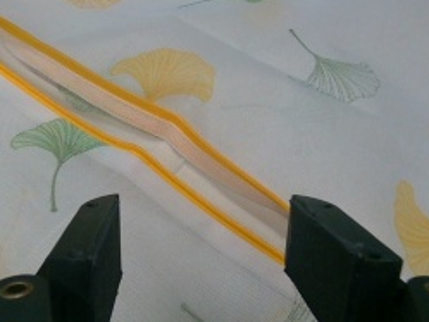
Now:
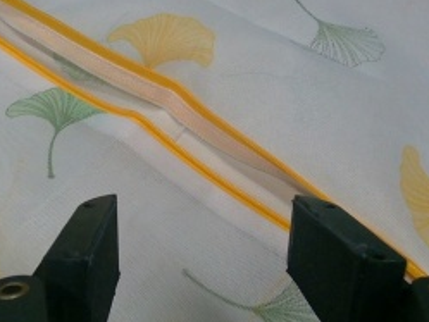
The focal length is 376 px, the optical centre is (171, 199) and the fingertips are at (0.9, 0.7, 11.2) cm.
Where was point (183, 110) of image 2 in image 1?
[182, 142]
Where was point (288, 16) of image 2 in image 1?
[286, 51]
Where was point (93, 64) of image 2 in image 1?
[96, 96]
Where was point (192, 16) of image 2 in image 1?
[192, 51]
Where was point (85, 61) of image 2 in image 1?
[88, 92]
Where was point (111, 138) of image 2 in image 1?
[113, 171]
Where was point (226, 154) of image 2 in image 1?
[225, 187]
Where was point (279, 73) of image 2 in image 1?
[277, 108]
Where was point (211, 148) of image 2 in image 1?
[209, 182]
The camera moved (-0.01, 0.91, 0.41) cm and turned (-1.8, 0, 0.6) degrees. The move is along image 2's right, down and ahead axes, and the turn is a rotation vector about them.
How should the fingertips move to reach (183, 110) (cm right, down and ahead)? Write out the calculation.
Same point in image 1: (182, 142)
Lens distortion: small
With the camera's turn undone = (182, 142) rotated by (1.8, 0, -0.6) degrees = (181, 130)
Shift in y = 130 − 110 = 20 px
Pixels from centre = 130 − 199 = -69 px
Depth = (focal length × move down − pixels from centre × move ahead) / shift = (376 × 0.91 − (-69) × 0.41) / 20 = (342.16 − (-28.29)) / 20 = 370.45 / 20 = 18.5 cm
Right of the camera = (x − centre x) × depth / focal length = (183 − 171) × 18.5 / 376 = 0.6 cm
Down from the camera = (y − centre y) × depth / focal length = (110 − 199) × 18.5 / 376 = -4.4 cm
Offset = (right, down, depth) − fingertips = (0.6, -4.4, 18.5) − (0.9, 0.7, 11.2) = (-0.3, -5.1, 7.3) cm
Would the fingertips close on that exact spot? no
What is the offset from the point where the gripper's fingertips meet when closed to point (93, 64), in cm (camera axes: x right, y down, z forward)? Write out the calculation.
Same point in image 1: (96, 96)
Lens distortion: small
With the camera's turn undone = (96, 96) rotated by (1.8, 0, -0.6) degrees = (94, 84)
Shift in y = 84 − 64 = 20 px
Pixels from centre = 84 − 199 = -115 px
Depth = (focal length × move down − pixels from centre × move ahead) / shift = (376 × 0.91 − (-115) × 0.41) / 20 = (342.16 − (-47.15)) / 20 = 389.31 / 20 = 19.5 cm
Right of the camera = (x − centre x) × depth / focal length = (93 − 171) × 19.5 / 376 = -4.0 cm
Down from the camera = (y − centre y) × depth / focal length = (64 − 199) × 19.5 / 376 = -7.0 cm
Offset = (right, down, depth) − fingertips = (-4.0, -7.0, 19.5) − (0.9, 0.7, 11.2) = (-4.9, -7.7, 8.3) cm
Would the fingertips close on that exact spot? no
